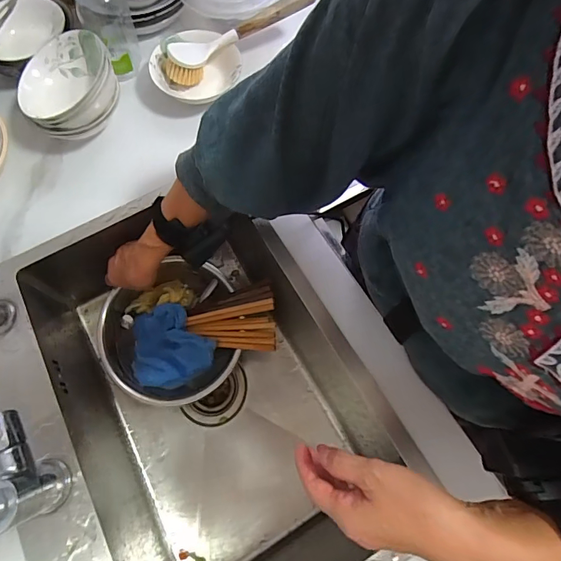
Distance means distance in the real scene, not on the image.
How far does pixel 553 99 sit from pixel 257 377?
0.582 m

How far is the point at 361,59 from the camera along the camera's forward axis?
0.802 feet

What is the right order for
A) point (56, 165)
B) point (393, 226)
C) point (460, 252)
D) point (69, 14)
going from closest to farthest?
point (460, 252)
point (393, 226)
point (56, 165)
point (69, 14)

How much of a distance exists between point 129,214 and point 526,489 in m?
0.492

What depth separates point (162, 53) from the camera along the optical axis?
23.31 inches

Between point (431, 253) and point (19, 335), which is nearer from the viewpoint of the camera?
point (431, 253)

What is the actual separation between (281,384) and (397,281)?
32.1 cm

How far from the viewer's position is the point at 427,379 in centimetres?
48.7

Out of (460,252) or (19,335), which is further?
(19,335)

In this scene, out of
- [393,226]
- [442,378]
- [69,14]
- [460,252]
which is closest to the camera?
[460,252]

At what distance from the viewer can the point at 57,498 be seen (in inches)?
17.00

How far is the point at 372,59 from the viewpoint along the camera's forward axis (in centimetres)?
24.0

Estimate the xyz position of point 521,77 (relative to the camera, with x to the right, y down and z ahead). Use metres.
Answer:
(0.118, -0.101, 0.205)

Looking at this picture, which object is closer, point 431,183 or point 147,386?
point 431,183

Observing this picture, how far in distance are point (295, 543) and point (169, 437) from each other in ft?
0.725

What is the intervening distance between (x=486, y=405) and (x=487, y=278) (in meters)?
0.220

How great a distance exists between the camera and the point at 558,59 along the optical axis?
0.188 m

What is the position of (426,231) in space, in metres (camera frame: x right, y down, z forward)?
(0.101, -0.036, 0.300)

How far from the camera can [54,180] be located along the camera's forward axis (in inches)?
21.59

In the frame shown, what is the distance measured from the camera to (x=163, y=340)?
2.078ft

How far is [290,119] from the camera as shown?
0.306 m

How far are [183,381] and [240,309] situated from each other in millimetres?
137

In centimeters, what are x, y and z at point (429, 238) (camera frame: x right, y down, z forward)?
(10.2, -3.2, 29.9)
